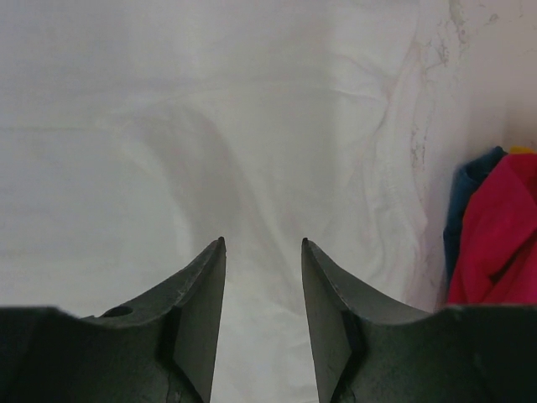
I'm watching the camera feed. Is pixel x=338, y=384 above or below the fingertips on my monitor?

Below.

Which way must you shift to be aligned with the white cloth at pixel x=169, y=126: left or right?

Left.

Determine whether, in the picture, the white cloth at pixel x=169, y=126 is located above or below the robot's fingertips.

Above.

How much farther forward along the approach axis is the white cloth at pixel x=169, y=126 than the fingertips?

10.2 centimeters.

